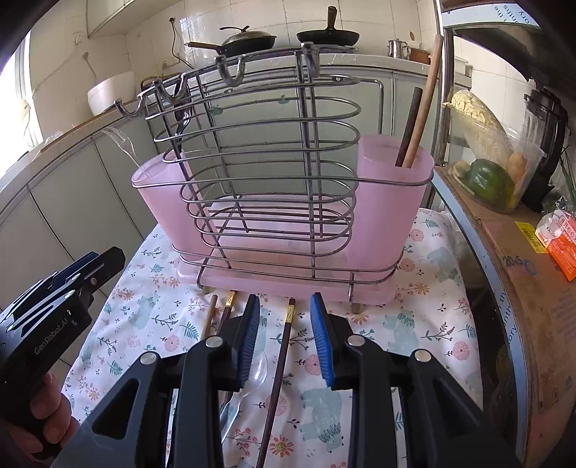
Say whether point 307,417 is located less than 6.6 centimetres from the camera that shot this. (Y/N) N.
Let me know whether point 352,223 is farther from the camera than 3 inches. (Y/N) Y.
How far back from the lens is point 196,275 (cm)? 25.2 centimetres.
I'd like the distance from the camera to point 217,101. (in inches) 31.0 inches.
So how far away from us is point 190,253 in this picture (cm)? 24.1 centimetres.
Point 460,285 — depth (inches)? 8.2 inches.
